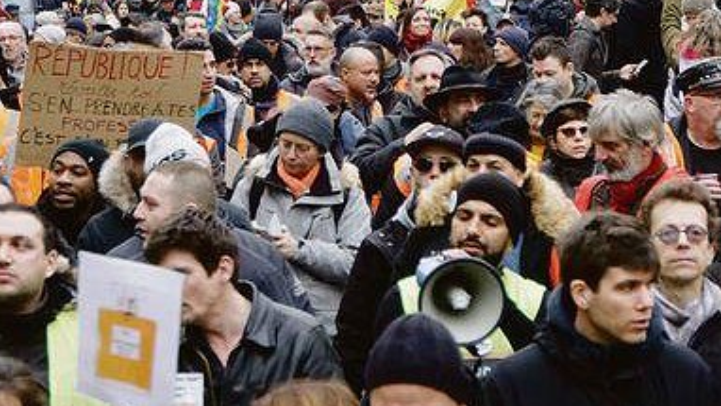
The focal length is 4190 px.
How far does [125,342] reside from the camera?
31.0 feet

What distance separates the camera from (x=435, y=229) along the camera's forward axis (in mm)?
12564

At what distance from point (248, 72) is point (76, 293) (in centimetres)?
1171

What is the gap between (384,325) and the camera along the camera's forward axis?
451 inches

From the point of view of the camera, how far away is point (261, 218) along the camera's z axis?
15337mm

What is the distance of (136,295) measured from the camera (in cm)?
938

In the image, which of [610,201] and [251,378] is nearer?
[251,378]

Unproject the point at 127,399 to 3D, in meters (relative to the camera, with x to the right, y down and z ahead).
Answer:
(-0.52, 0.44, 9.42)

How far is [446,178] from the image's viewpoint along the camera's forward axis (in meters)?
12.7

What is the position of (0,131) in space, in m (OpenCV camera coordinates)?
(-1.72, -0.34, 20.03)

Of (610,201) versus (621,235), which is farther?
(610,201)

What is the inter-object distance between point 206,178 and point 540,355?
3259 mm

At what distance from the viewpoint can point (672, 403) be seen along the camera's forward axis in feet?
30.4

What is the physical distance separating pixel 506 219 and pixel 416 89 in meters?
8.14

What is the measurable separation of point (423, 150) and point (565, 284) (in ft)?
17.1

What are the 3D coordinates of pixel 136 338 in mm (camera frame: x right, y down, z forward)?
(-502, 305, 9406)

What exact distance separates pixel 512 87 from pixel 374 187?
169 inches

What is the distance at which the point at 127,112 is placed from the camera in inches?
711

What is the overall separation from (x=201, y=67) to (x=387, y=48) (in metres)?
6.99

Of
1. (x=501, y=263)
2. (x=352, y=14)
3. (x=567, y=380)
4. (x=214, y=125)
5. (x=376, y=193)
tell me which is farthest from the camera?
(x=352, y=14)

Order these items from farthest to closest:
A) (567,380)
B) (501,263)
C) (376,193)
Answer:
(376,193) > (501,263) > (567,380)

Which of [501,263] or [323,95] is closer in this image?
[501,263]

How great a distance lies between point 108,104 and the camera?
711 inches
